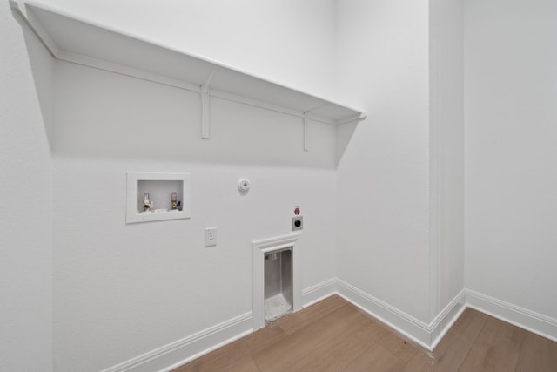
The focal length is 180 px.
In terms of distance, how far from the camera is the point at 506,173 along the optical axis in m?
1.60

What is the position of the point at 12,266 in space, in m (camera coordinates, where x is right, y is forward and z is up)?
(-1.01, 0.70, -0.30)

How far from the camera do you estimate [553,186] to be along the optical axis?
1395 millimetres

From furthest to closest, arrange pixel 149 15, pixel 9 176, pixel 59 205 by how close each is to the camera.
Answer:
pixel 149 15, pixel 59 205, pixel 9 176

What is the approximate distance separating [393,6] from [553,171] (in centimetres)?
180

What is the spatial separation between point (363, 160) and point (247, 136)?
1120 millimetres

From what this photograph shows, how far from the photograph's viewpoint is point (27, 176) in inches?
30.7

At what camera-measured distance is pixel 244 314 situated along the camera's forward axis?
147cm

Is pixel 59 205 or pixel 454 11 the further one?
pixel 454 11

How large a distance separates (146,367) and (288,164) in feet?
5.58

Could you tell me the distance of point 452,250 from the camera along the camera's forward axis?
5.37ft

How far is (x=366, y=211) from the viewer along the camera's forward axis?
176 centimetres

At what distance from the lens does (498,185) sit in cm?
164

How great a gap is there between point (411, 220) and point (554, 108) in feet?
4.39

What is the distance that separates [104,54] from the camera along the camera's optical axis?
0.99 m

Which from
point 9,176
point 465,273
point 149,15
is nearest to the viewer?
point 9,176

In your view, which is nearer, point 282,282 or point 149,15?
point 149,15

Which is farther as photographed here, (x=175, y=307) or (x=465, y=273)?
(x=465, y=273)

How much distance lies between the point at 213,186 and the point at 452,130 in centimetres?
206

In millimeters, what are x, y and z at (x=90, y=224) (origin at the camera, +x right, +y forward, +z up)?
(-1028, 1013, -210)

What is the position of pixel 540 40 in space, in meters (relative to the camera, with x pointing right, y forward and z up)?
(2.04, 1.44, 1.13)

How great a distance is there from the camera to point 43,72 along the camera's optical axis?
2.85 feet

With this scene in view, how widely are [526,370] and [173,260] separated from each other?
91.7 inches
